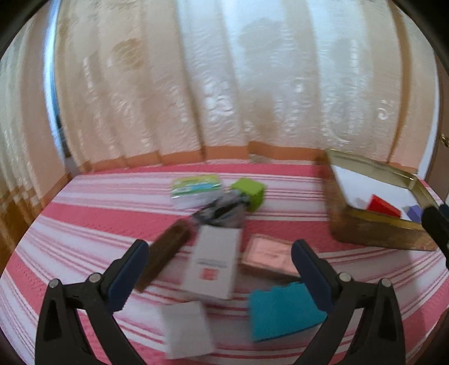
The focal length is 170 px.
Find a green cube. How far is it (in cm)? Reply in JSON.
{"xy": [249, 193], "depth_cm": 21.8}
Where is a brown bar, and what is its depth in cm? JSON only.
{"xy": [165, 258], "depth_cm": 16.3}
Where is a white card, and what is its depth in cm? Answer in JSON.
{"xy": [188, 328], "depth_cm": 9.7}
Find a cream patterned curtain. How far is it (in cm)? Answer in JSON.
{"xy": [224, 84], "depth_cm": 24.5}
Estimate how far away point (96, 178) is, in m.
0.350
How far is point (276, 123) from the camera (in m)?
0.301
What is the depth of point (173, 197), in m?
0.232
